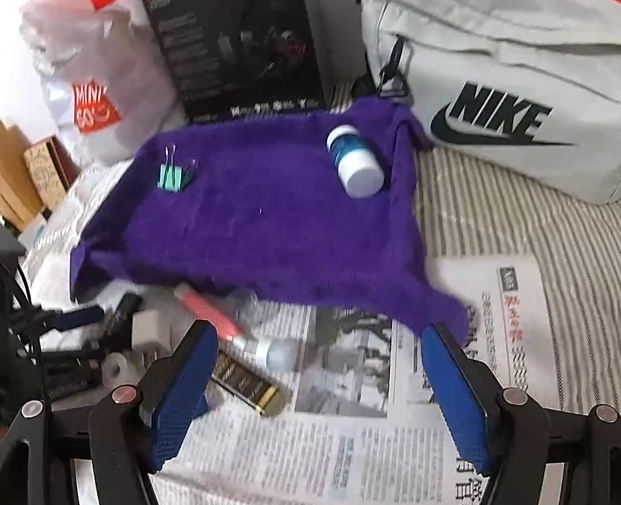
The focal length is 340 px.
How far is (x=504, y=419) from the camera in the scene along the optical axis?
6.6 centimetres

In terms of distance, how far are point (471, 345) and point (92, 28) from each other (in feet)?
1.716

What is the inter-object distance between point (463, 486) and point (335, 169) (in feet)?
0.983

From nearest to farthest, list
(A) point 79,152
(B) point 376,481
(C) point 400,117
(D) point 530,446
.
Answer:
(D) point 530,446 → (B) point 376,481 → (C) point 400,117 → (A) point 79,152

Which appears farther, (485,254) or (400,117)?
(400,117)

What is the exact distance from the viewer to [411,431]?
0.184m

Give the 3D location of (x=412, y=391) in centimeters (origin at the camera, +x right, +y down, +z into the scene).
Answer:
(6.5, 8.9, 20.0)

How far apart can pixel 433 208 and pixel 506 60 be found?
0.503ft

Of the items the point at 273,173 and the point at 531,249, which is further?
the point at 273,173

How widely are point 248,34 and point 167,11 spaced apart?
0.381 ft

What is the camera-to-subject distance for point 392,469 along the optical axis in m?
0.170

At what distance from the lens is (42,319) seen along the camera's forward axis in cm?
23.0

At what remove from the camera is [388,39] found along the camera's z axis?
0.278 meters

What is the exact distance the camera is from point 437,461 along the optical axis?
0.167 m

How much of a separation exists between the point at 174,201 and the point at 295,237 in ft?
0.541

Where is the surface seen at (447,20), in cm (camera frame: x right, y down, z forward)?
(12.6, -21.3, 24.7)

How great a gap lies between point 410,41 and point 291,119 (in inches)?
6.18

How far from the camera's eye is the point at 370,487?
0.165 m

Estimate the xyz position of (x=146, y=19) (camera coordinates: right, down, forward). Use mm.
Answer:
(-250, -344, 383)

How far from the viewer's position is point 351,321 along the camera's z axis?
242mm

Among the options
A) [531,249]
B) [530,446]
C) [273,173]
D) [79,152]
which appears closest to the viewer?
[530,446]

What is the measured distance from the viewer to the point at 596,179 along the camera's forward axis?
228 mm

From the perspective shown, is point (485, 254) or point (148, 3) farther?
point (148, 3)
